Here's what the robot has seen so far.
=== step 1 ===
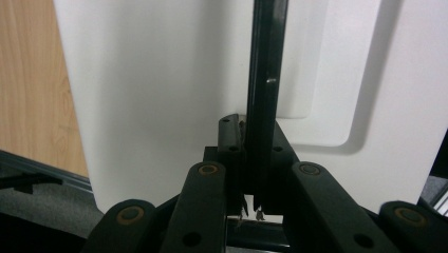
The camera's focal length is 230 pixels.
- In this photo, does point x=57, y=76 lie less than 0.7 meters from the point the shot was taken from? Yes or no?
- yes
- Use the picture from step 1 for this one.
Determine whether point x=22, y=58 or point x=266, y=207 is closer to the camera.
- point x=266, y=207
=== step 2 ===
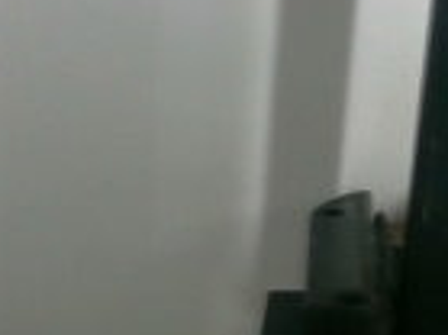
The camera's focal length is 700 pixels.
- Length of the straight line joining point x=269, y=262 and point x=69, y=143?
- around 0.052 meters
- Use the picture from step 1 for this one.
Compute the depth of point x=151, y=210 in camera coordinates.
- around 0.061 meters
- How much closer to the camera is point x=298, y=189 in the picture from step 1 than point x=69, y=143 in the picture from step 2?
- 0.094 meters
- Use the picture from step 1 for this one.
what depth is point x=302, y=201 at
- around 0.067 meters
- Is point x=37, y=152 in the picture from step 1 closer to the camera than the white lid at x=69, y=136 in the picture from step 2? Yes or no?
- no
